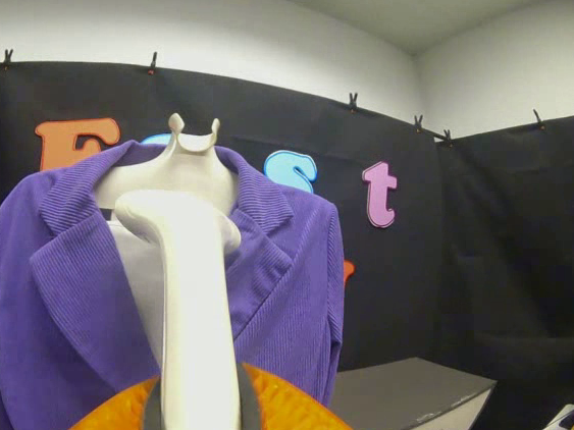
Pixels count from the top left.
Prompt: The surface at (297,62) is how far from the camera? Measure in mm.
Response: About 1999 mm from the camera.

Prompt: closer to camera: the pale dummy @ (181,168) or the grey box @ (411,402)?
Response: The pale dummy, by the look of it.

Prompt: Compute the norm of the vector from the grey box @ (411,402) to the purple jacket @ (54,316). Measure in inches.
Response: About 28.7 in.

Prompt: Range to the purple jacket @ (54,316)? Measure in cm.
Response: 24.3 cm or so.

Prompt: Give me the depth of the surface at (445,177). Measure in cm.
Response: That's 162.7 cm.

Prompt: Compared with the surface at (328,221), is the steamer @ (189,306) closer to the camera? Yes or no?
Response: yes

